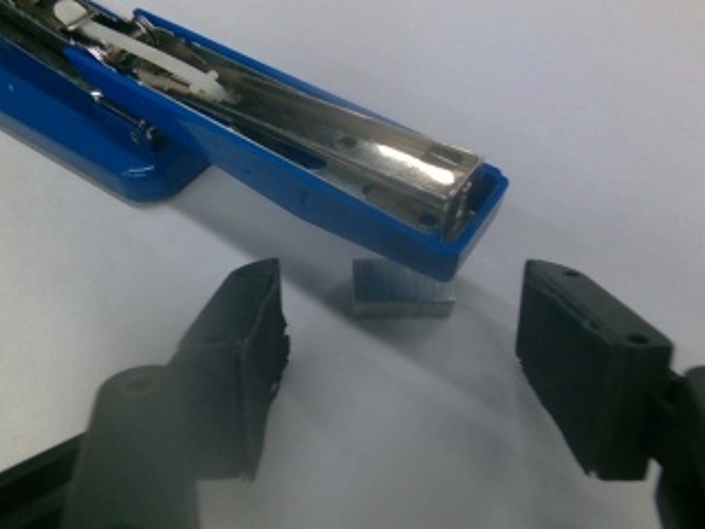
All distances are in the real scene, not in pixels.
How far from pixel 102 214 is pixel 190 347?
8.7cm

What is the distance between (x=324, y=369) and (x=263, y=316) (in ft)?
0.126

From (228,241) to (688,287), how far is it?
122mm

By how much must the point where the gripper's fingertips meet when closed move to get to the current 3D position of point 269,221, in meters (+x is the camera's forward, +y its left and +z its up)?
(0.021, 0.033, 0.018)

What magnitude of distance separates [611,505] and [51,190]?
0.162 meters

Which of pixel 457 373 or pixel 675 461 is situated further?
pixel 457 373

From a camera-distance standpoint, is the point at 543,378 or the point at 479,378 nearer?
the point at 543,378

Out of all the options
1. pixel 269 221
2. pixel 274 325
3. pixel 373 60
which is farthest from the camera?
pixel 373 60

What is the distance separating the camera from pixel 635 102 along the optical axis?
0.161 metres

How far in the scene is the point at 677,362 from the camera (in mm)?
112

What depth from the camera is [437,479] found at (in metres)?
0.098

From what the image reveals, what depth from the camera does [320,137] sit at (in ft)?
0.335

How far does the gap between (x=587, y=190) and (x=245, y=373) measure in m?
0.117

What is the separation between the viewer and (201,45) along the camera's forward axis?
12.3cm

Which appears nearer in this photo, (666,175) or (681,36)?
(666,175)

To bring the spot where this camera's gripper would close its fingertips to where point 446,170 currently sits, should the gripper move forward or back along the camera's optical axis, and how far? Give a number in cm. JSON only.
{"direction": "back", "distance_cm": 2.3}

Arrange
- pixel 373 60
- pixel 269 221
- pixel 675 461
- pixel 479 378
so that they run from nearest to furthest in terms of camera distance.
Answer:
pixel 675 461 → pixel 479 378 → pixel 269 221 → pixel 373 60

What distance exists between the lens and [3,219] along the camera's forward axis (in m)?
0.133

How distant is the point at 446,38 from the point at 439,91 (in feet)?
0.104

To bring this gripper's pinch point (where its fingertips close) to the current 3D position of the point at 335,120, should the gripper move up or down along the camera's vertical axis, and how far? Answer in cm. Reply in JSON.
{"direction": "up", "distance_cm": 3.8}

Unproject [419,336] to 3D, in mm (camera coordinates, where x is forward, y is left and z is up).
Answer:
(115, -16, -17)

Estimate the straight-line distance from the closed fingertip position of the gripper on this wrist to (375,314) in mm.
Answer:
8

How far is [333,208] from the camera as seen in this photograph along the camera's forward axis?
0.098 m

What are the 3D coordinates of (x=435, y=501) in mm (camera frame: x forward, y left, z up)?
(96, -17, -48)

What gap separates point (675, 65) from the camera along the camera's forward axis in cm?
17.3

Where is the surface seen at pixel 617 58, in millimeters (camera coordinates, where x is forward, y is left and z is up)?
(175, -98, 76)

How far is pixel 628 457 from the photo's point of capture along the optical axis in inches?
2.76
